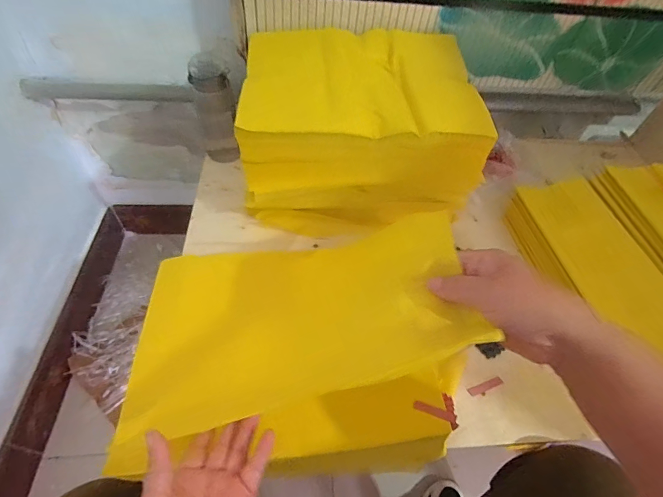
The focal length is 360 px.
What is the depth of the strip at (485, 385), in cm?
47.7
